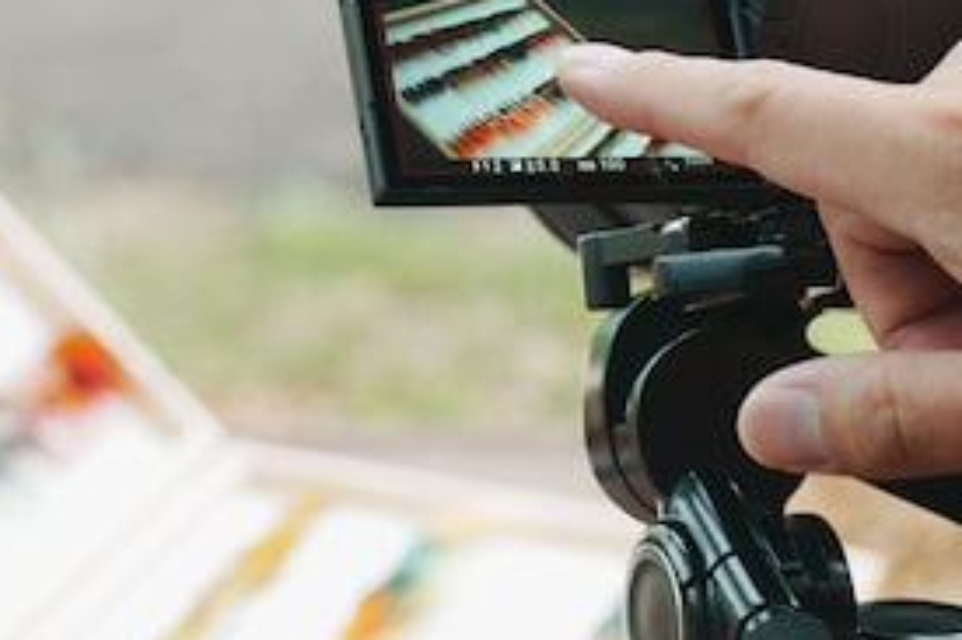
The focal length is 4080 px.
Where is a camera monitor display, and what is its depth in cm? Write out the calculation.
Pixel: (508, 43)
Opposite edges: (351, 54), (739, 50)
Span in the image = √((739 − 351)² + (54 − 50)²) = 388 px
Actual span ≈ 7.5 cm
Distance = focal length × actual span / span in the image = 4080 × 7.5 / 388 = 78.9 cm
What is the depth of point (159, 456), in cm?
128.0
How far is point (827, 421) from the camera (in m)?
0.714
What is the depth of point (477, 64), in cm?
78.1
